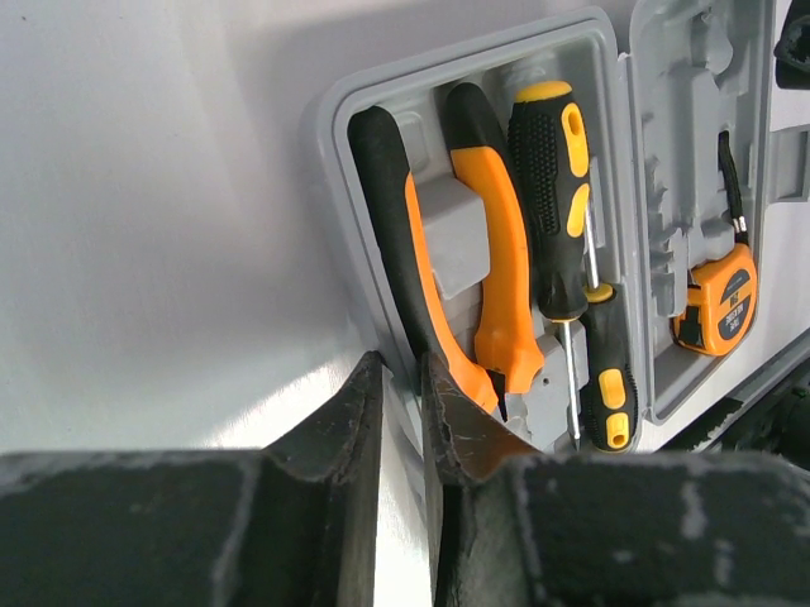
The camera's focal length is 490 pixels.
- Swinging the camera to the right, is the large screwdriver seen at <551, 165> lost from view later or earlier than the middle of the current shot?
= later
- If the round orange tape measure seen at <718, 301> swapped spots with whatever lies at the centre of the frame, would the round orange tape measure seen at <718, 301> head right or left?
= left
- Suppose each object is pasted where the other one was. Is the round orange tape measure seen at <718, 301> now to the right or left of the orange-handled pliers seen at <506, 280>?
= left
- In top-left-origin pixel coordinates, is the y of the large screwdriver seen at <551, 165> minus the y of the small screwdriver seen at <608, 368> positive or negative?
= negative
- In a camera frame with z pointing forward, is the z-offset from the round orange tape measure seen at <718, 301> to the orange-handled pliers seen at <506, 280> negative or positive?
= negative
